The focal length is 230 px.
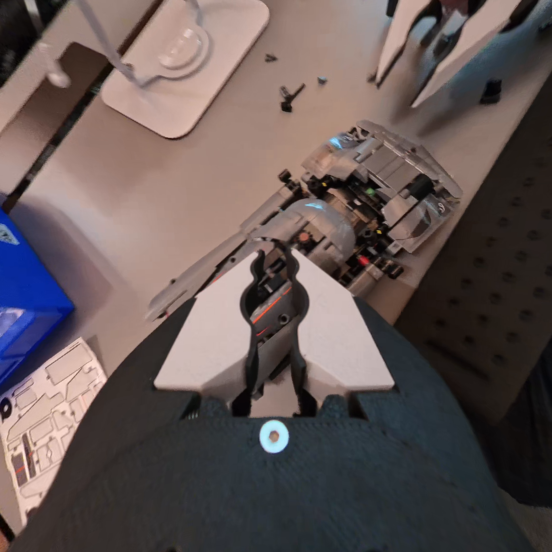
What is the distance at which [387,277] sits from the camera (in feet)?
0.76

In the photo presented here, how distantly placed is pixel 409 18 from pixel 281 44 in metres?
0.20

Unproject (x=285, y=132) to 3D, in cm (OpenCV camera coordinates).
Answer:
(1.2, -17.2, 27.7)

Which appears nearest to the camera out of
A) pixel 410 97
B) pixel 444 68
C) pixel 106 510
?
pixel 106 510

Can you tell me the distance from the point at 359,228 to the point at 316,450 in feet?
0.59

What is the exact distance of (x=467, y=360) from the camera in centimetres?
19.0

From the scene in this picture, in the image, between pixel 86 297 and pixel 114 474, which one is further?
pixel 86 297

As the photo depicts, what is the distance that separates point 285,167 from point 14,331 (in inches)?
12.92

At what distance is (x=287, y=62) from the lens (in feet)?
0.96

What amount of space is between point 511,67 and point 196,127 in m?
0.36

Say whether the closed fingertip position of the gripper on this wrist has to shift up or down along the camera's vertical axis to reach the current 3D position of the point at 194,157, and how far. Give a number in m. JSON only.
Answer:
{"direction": "up", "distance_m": 0.135}

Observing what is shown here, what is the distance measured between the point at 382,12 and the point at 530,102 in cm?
19.8

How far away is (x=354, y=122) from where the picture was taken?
0.27m

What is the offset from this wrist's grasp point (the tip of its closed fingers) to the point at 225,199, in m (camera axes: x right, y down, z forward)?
(-0.060, -0.076, 0.124)

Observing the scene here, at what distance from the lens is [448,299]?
0.659ft

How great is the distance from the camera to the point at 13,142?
0.35 m

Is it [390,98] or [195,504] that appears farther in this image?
[390,98]

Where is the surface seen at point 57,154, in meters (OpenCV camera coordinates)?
(-0.314, -0.174, 0.332)

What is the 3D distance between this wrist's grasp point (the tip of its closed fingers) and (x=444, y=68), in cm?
19.3

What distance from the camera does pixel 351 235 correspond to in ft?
0.58

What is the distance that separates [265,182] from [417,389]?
0.26m

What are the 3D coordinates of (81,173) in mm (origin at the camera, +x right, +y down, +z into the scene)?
(-268, -141, 319)

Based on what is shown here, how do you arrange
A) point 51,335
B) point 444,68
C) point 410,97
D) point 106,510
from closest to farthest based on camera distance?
point 106,510
point 444,68
point 410,97
point 51,335

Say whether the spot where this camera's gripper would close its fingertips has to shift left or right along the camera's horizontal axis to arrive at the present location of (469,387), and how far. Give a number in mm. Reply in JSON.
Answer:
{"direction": "right", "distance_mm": 156}

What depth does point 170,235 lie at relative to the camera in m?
0.28

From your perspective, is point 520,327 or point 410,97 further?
point 410,97

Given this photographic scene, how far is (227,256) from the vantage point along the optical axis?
199 mm
